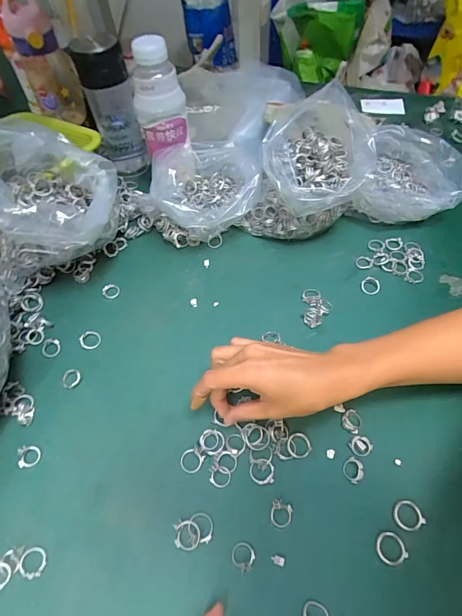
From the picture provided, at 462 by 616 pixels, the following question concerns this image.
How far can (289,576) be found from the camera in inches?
11.17

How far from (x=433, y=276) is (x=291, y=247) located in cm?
17.8

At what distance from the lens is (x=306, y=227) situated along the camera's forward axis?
0.465 m

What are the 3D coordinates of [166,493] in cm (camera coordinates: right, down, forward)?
(-5.8, 16.4, 32.2)

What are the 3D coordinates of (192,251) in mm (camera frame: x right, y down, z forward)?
(-53, -77, 493)

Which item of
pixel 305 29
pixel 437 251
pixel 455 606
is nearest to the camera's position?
pixel 455 606

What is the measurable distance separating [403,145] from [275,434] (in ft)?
1.373

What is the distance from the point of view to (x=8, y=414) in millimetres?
370

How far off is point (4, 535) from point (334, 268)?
43.4 centimetres

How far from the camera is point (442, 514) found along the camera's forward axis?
0.978ft

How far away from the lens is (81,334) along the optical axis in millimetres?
425

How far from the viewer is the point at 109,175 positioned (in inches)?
16.65

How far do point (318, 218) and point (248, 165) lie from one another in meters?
0.122

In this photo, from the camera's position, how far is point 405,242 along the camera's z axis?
0.478 m

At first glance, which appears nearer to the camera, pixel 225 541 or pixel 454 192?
pixel 225 541

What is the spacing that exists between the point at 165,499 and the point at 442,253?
435 mm

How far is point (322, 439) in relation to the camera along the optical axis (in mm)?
341

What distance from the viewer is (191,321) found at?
1.414 feet

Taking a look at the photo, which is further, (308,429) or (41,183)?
(41,183)

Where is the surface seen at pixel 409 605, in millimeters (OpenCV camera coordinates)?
(132, 221, 269)

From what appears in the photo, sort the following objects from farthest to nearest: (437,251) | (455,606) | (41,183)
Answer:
(437,251), (41,183), (455,606)

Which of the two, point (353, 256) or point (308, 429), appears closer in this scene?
point (308, 429)

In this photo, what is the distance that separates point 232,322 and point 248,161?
223 mm
